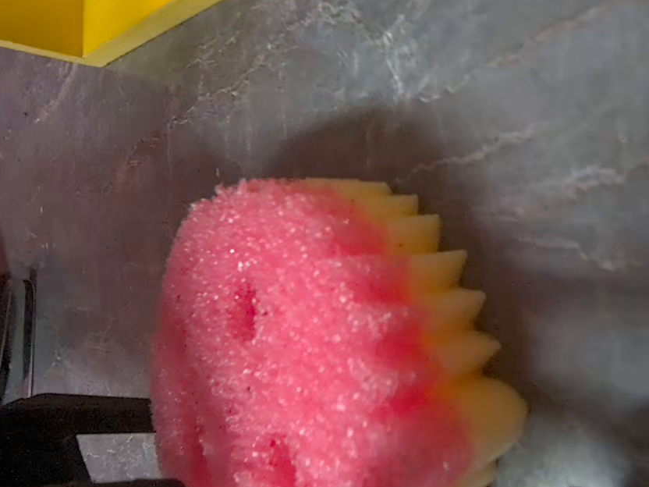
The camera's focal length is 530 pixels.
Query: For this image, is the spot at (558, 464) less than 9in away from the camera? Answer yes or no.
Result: Yes.
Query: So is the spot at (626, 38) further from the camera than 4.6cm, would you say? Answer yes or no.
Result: Yes.
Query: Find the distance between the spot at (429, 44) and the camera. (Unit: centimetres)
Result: 13.4cm.
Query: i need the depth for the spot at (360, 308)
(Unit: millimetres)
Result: 101mm.
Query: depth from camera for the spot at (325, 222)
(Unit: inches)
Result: 4.5in.
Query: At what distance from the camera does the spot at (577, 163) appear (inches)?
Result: 3.9in.
